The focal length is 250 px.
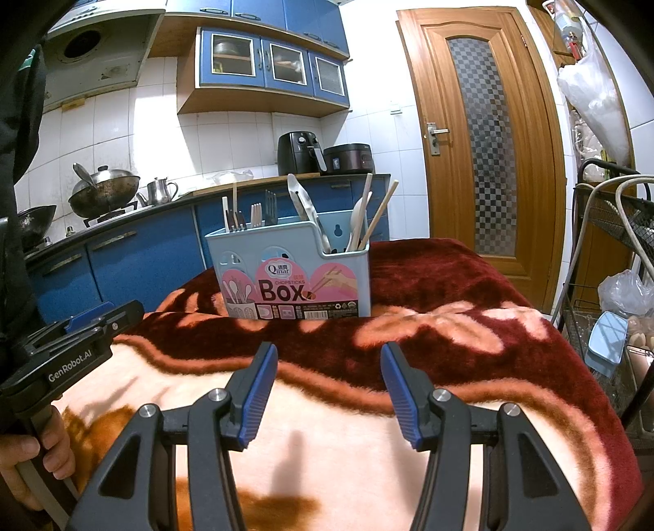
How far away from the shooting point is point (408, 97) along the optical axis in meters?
1.177

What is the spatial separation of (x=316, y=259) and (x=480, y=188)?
123.6 cm

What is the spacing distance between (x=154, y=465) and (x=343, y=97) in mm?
1884

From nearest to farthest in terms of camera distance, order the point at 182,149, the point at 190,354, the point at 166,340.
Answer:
the point at 190,354 → the point at 166,340 → the point at 182,149

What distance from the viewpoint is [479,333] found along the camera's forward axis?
20.2 cm

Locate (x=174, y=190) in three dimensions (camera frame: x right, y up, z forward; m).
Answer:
(-0.719, 0.435, 0.960)

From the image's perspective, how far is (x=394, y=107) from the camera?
4.169 feet

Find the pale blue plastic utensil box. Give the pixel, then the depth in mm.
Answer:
[292, 277], 266 mm

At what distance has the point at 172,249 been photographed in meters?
0.676

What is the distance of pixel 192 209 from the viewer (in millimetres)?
700

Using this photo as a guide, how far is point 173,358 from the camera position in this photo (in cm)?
22.6

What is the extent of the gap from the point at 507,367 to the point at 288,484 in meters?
0.177

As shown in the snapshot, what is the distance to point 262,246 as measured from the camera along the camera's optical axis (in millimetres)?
258

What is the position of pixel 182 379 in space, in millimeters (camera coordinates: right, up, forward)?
(-137, -90, 195)

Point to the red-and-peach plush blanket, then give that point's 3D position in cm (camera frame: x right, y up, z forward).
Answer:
(429, 351), at (8.7, -5.8, 19.6)

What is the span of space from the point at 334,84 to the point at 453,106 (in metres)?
0.820

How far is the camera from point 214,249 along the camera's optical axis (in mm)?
277

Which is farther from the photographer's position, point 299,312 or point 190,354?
point 299,312

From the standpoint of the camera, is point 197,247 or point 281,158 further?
point 281,158
